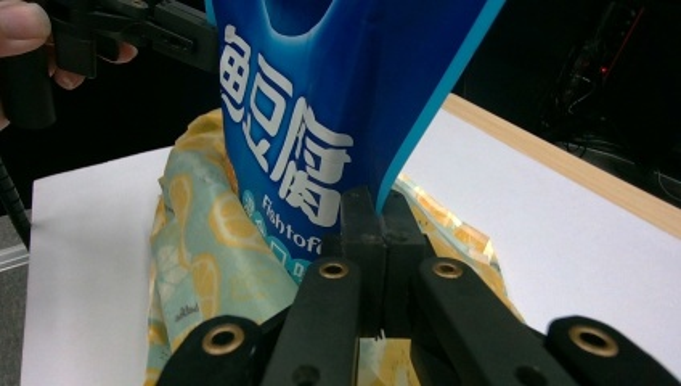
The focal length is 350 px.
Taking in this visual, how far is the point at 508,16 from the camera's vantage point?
4.355 feet

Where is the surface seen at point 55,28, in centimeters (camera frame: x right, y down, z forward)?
(-14.4, -8.3, 17.6)

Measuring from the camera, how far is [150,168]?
38.0cm

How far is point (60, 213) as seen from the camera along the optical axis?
322mm

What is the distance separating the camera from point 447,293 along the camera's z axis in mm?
63

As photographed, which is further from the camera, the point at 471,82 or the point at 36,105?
the point at 471,82

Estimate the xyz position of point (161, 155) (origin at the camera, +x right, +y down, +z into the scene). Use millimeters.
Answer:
(-204, -43, 398)

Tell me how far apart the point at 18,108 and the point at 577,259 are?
16.70 inches

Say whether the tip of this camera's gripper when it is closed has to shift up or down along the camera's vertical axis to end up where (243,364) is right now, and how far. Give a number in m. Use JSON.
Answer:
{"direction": "down", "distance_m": 0.019}

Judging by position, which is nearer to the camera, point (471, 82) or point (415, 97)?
point (415, 97)

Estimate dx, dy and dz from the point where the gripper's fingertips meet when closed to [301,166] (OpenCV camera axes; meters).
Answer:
(-0.021, -0.015, 0.003)

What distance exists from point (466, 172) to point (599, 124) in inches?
70.01

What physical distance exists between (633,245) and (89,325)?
454mm

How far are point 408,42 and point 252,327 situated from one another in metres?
0.065

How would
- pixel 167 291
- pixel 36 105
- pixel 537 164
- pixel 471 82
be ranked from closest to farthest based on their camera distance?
pixel 167 291 → pixel 36 105 → pixel 537 164 → pixel 471 82

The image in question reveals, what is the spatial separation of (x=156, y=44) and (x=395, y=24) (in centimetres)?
16.1

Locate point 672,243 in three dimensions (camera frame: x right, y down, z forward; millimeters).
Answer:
(309, 48, 323)

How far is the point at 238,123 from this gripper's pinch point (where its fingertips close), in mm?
85

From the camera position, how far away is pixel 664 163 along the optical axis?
1314mm

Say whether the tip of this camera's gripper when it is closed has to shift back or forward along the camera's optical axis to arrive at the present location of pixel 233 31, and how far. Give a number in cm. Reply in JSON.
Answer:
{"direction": "forward", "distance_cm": 3.1}

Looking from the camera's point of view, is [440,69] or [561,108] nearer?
[440,69]

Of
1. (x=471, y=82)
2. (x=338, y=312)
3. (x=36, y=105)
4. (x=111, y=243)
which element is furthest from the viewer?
(x=471, y=82)

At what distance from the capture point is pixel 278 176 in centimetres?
13.4

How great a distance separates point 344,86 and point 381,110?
1.1cm

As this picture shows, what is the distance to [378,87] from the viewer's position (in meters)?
0.087

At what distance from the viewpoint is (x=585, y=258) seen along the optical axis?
0.304 m

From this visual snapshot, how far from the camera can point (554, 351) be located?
54mm
